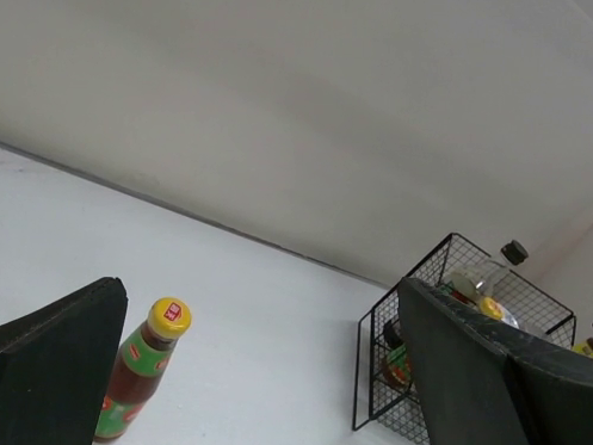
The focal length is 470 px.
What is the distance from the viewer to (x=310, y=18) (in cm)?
61.3

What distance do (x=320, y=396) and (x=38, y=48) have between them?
1.919ft

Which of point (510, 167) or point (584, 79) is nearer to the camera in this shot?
point (584, 79)

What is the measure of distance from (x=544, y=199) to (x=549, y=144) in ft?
0.419

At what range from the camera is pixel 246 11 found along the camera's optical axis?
59.3cm

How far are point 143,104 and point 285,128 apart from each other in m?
0.207

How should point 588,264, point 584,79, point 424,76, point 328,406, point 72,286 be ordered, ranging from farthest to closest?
point 588,264 > point 584,79 > point 424,76 > point 328,406 > point 72,286

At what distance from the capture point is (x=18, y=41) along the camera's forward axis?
566 mm

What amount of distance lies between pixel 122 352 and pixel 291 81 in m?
0.439

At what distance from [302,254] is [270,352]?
26.3 cm

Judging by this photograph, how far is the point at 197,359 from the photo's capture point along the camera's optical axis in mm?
567

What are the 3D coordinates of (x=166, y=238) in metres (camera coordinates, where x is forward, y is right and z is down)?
(0.689, -0.194, 0.023)

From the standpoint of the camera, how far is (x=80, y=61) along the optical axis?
594mm

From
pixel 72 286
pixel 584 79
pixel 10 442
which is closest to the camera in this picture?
pixel 10 442

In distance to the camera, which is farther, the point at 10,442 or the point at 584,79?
the point at 584,79

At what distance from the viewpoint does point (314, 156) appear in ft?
2.460

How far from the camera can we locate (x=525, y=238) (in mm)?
960

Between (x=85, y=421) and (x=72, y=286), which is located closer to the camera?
(x=85, y=421)

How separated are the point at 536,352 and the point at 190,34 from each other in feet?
1.980

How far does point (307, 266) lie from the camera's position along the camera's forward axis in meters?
0.841

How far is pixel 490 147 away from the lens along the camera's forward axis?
2.613 ft

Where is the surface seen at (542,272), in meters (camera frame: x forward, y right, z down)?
(1.023, 0.532, 0.109)

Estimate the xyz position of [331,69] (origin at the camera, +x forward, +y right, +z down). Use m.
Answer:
(0.663, 0.048, -0.214)
